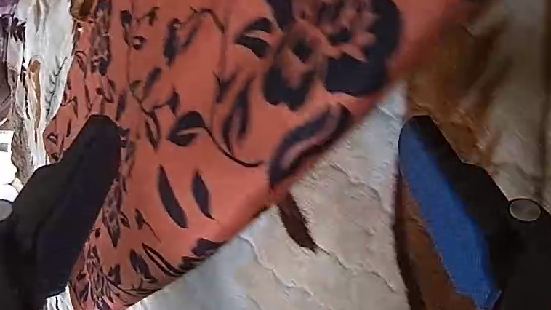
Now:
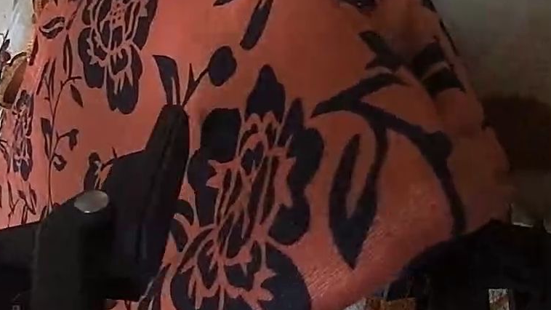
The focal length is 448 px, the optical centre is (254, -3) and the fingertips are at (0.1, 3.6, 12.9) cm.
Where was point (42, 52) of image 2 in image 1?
out of view
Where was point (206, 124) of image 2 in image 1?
out of view
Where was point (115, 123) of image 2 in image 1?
out of view
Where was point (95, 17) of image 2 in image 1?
out of view
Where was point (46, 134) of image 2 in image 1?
[126, 23]
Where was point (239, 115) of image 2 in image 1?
out of view
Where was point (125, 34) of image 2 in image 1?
out of view
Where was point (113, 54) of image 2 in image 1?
out of view
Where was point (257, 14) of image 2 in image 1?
out of view
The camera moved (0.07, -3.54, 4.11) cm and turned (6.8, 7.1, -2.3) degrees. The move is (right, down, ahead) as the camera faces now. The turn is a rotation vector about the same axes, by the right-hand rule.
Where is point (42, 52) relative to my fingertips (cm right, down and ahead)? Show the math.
Match in image 1: out of view, so can't triangulate
Depth by eye ≈ 28.7 cm
Right of the camera ≈ -14.8 cm
Down from the camera ≈ 3.8 cm
Offset = (right, down, depth) - fingertips = (-14.8, 3.8, 28.7) - (0.1, 3.6, 12.9) = (-14.9, 0.2, 15.8) cm
If I closed now, would that point be between the fingertips? no
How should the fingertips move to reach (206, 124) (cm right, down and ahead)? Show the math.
Match in image 1: out of view, so can't triangulate
Depth by eye ≈ 12.8 cm
Right of the camera ≈ -1.4 cm
Down from the camera ≈ 3.8 cm
Offset = (right, down, depth) - fingertips = (-1.4, 3.8, 12.8) - (0.1, 3.6, 12.9) = (-1.5, 0.2, -0.1) cm
If I closed now, would that point be between the fingertips? yes
